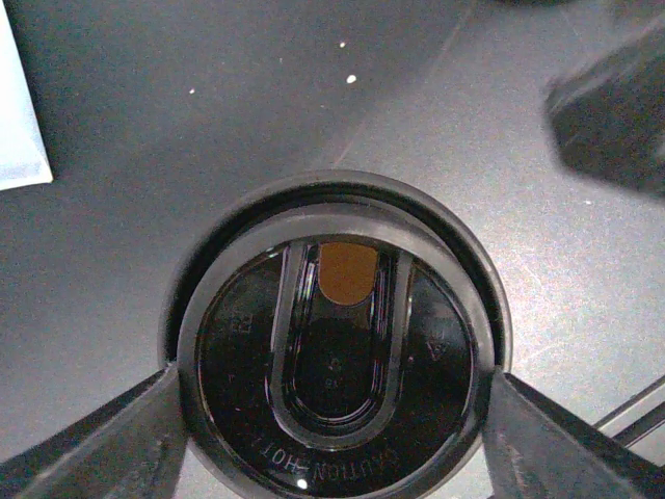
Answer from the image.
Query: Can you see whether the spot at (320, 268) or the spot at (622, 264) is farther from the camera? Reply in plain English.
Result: Depth comparison of the spot at (320, 268) and the spot at (622, 264): the farther is the spot at (622, 264).
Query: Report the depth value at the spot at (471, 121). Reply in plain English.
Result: The distance from the camera to the spot at (471, 121) is 0.208 meters.
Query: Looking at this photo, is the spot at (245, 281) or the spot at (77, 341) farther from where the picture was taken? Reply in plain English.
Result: Checking the spot at (245, 281) against the spot at (77, 341), the farther from the camera turns out to be the spot at (77, 341).
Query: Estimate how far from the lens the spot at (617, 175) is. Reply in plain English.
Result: The z-distance from the camera to the spot at (617, 175) is 0.211 meters.
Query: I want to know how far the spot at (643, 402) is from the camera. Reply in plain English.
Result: The spot at (643, 402) has a depth from the camera of 0.221 meters.
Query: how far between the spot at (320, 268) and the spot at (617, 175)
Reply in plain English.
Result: The distance separating the spot at (320, 268) and the spot at (617, 175) is roughly 0.198 meters.
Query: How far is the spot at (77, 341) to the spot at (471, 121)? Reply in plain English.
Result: The estimated distance from the spot at (471, 121) to the spot at (77, 341) is 0.233 meters.
